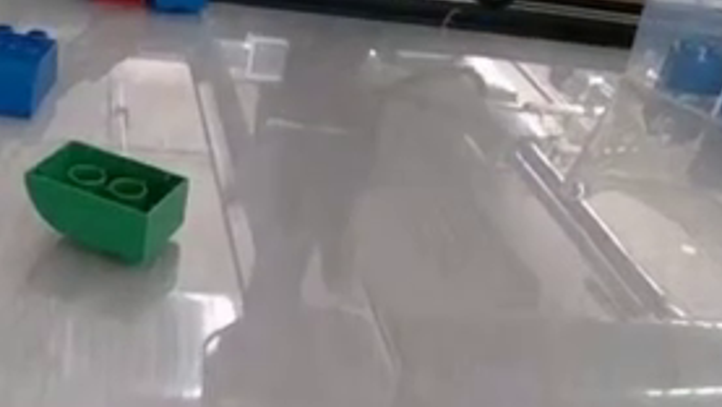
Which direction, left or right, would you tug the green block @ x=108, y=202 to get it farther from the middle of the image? left
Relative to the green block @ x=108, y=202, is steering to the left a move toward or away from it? toward
